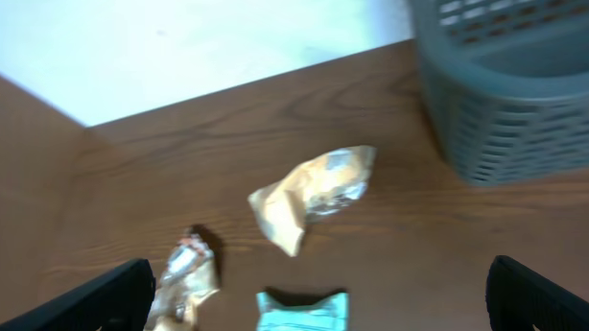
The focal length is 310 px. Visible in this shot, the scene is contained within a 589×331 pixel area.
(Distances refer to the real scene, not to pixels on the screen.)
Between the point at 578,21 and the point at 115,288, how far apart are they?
0.647 m

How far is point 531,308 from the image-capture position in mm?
74

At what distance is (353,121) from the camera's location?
53.9 cm

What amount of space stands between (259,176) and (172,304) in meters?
0.240

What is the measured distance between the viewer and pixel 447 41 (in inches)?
8.59

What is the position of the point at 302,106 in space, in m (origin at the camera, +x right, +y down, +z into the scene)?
(0.016, -0.112, 0.589)

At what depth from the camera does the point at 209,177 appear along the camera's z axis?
23.06 inches

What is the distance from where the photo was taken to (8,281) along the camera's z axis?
1.855 ft

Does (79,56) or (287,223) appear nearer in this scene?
(287,223)

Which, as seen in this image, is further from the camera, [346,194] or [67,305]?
[346,194]

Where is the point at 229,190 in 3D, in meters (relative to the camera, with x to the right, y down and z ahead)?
(-0.115, 0.044, 0.558)

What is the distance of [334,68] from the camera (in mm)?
604

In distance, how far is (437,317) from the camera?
0.379 metres

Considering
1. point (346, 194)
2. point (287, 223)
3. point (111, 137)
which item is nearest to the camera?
point (287, 223)

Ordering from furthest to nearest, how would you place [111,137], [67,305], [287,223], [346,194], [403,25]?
[111,137]
[403,25]
[346,194]
[287,223]
[67,305]

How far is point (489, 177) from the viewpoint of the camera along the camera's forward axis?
0.378 meters

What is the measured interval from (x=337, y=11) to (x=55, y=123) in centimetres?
65.3

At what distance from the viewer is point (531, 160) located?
1.057 ft

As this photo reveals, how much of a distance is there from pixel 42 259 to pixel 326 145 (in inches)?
23.83

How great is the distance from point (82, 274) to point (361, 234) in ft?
1.710

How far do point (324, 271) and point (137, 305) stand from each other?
1.254ft

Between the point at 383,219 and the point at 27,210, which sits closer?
the point at 383,219

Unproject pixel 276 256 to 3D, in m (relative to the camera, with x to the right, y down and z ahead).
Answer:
(-0.027, 0.140, 0.478)
